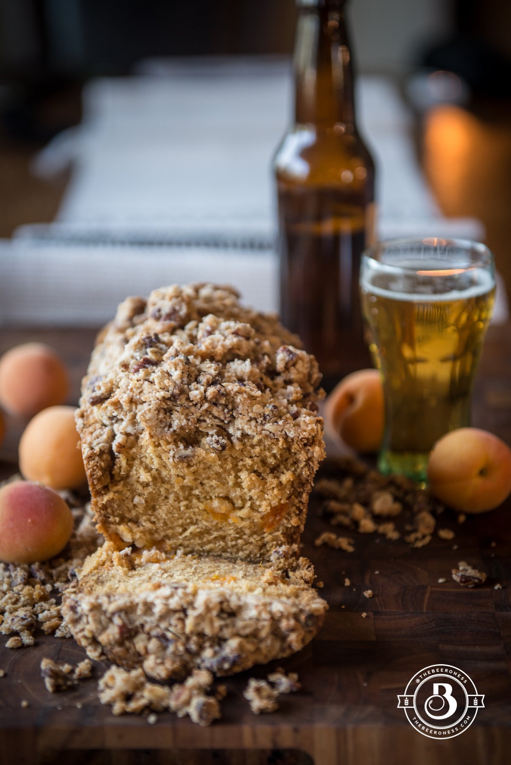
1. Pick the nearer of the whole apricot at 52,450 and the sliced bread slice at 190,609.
The sliced bread slice.
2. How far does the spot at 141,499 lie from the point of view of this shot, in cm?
57 centimetres.
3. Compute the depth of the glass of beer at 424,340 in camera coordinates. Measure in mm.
635 millimetres.
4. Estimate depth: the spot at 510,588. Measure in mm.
574 millimetres.
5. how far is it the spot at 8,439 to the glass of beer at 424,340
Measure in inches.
10 inches.
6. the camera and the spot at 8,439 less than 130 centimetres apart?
Yes.
